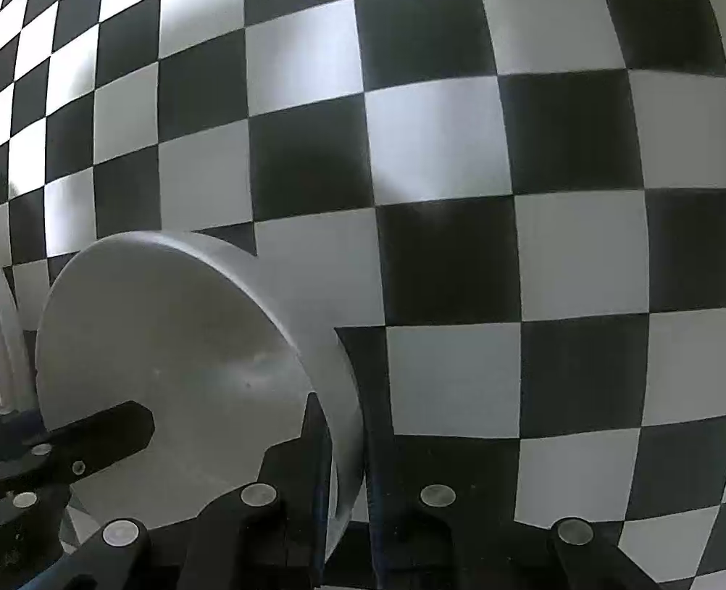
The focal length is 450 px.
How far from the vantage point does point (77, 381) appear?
5.62 inches

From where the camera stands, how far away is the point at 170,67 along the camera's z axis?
163 millimetres

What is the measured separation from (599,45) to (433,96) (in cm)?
6.0

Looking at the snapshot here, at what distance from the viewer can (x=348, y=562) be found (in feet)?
0.533

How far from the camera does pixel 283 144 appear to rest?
0.152m

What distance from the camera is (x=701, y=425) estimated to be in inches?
4.60

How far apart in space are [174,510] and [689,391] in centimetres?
19.9

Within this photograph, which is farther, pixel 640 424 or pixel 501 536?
pixel 640 424

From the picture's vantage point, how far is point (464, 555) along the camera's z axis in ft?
0.202

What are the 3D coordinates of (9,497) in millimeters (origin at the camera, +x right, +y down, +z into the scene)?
(-98, 57, 86)

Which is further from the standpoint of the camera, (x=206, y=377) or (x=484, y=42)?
(x=206, y=377)

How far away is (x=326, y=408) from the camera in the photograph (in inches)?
3.96

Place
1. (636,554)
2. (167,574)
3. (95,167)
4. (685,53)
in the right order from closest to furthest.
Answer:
(167,574)
(685,53)
(636,554)
(95,167)

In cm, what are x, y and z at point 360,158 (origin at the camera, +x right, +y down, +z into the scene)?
(-0.1, -4.5, 14.4)

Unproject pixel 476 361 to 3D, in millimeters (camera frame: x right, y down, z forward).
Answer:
(36, 21, 139)

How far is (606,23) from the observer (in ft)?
0.363

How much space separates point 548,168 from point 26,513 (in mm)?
179

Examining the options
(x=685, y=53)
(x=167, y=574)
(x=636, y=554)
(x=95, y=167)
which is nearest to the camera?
(x=167, y=574)

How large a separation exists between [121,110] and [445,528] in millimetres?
206

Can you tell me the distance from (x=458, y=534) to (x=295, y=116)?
0.139 meters

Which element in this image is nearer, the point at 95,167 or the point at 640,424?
the point at 640,424

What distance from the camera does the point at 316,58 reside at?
14.5 centimetres

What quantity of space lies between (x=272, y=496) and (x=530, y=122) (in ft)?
0.406
